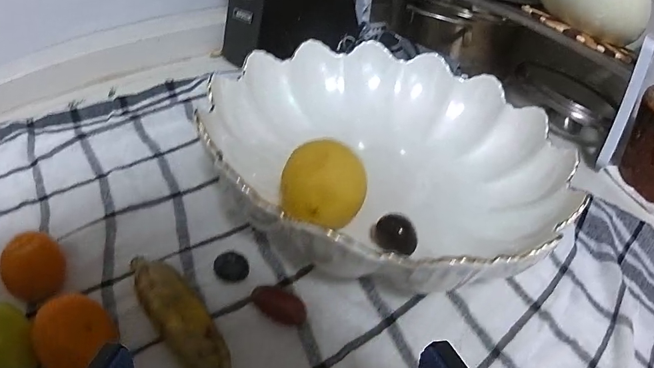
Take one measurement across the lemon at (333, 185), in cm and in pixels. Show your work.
Physical size ≈ 5.2 cm
Opposite edges: (282, 172), (366, 194)
Apparent size = √((366 - 282)² + (194 - 172)²) = 87 px
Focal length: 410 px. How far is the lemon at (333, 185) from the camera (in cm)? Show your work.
Distance from the camera = focal length · physical size / apparent size = 410 · 5.2 / 87 = 24.5 cm
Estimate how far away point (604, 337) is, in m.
0.213
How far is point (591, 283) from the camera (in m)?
0.245
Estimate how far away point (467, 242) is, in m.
0.266
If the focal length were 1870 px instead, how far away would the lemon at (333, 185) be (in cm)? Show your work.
Distance from the camera = focal length · physical size / apparent size = 1870 · 5.2 / 87 = 111.8 cm
